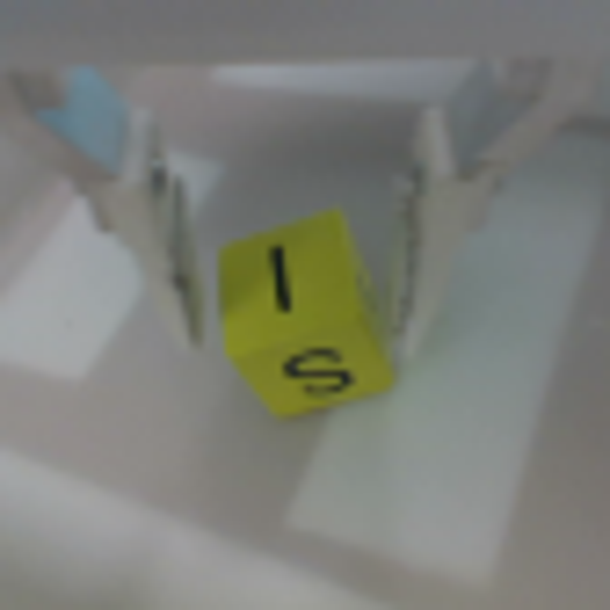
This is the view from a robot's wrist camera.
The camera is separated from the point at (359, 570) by 16.4 cm.
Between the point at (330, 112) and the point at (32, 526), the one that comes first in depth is the point at (32, 526).
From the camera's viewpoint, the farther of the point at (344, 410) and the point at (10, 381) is the point at (10, 381).
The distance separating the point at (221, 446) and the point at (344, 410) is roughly 3.2 cm.
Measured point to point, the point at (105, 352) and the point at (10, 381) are 2.9 cm apart.
